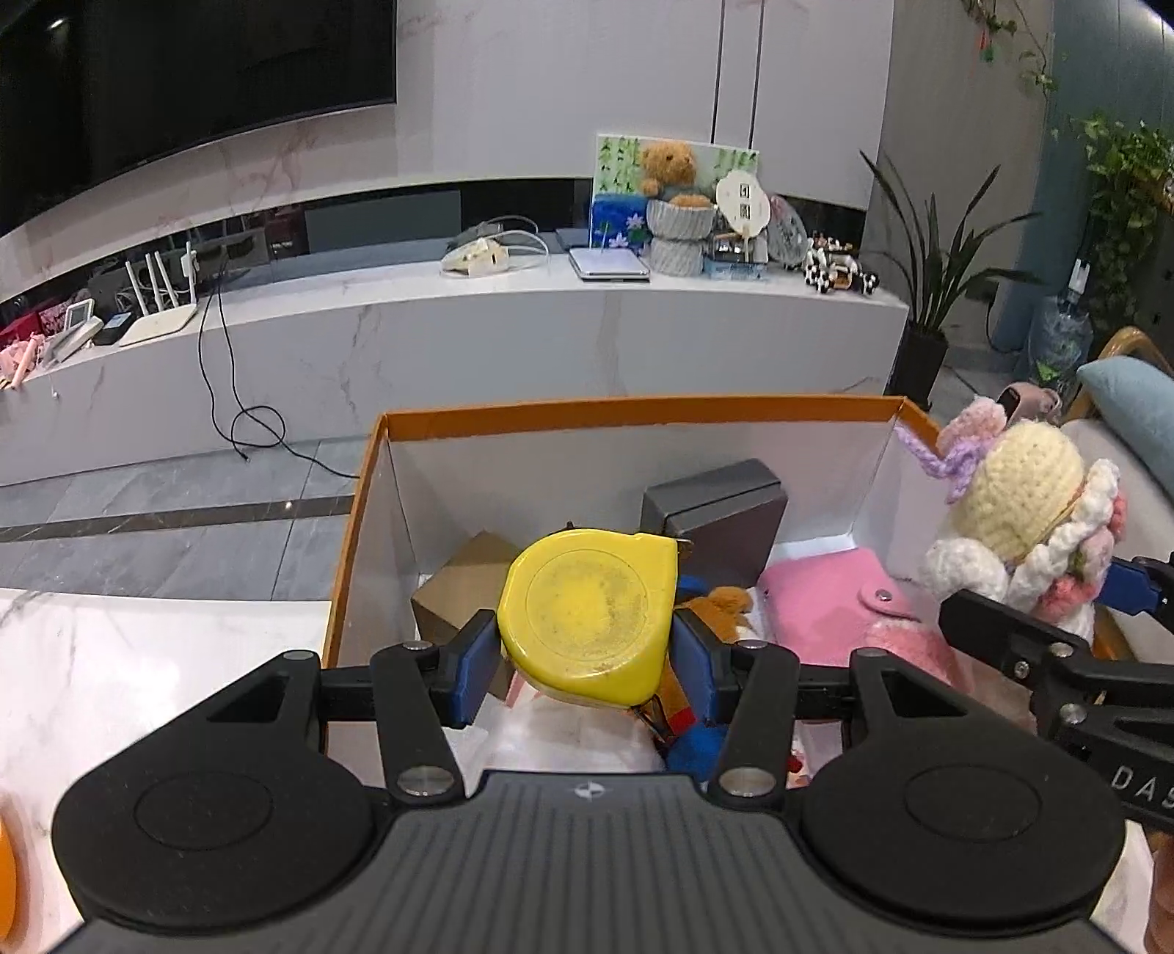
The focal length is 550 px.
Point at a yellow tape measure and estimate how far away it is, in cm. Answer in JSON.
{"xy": [587, 608], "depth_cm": 14.2}
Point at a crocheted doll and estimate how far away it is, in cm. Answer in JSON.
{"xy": [1019, 514], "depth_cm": 12.4}
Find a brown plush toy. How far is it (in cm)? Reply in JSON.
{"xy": [723, 605], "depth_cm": 21.0}
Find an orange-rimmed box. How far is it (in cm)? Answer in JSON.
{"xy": [637, 412], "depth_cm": 26.4}
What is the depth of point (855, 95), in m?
1.00
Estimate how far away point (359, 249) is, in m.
1.18
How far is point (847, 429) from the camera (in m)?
0.29
